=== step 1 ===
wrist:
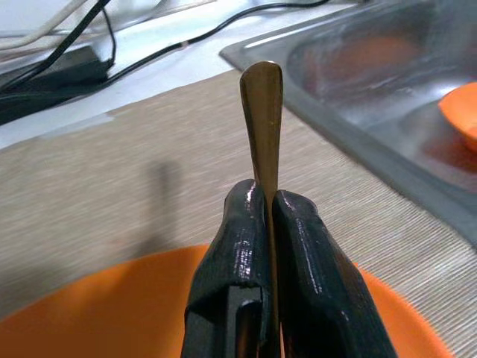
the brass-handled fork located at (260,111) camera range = 107 mm.
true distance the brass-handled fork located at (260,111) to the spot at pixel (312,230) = 51 mm.
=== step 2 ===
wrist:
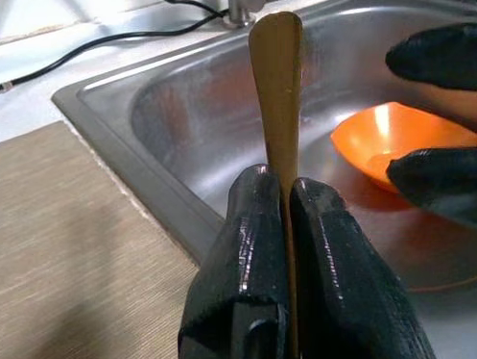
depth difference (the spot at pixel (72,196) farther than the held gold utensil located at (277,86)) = 164 mm.
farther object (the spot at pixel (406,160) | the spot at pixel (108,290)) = The spot at pixel (108,290).
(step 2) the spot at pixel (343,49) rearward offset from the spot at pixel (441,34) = 413 mm.
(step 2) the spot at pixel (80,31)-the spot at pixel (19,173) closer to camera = The spot at pixel (19,173).
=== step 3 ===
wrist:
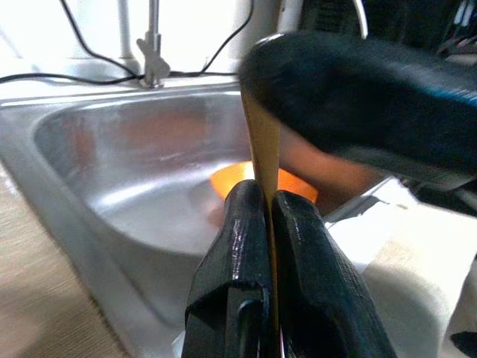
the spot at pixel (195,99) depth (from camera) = 565 mm.
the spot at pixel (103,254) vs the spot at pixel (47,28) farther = The spot at pixel (47,28).
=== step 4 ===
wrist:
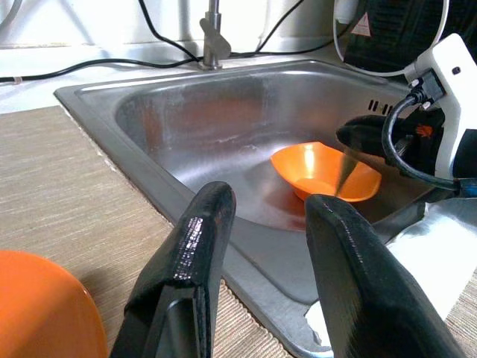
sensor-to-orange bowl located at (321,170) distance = 601 mm.
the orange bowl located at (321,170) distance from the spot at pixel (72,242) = 497 mm.
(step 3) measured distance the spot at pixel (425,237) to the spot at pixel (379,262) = 69 mm.
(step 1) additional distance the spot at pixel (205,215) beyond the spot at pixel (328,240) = 131 mm.
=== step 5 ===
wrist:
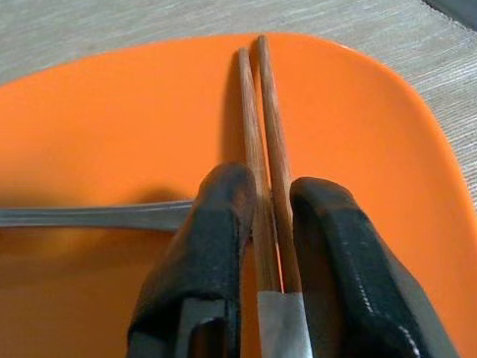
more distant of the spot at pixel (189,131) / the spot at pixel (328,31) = The spot at pixel (328,31).
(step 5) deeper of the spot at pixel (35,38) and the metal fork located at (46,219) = The spot at pixel (35,38).
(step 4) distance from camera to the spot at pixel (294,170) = 559 mm.
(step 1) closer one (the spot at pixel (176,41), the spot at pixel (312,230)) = The spot at pixel (312,230).
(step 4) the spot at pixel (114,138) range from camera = 296 mm.
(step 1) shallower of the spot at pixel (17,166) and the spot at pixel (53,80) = The spot at pixel (17,166).
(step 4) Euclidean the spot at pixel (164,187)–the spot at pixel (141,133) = 212 mm.
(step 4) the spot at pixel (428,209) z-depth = 231 mm.
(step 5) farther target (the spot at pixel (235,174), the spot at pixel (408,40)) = The spot at pixel (408,40).
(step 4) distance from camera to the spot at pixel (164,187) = 233 mm.
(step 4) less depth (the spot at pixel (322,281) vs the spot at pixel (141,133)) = The spot at pixel (322,281).
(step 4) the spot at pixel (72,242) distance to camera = 181 mm.
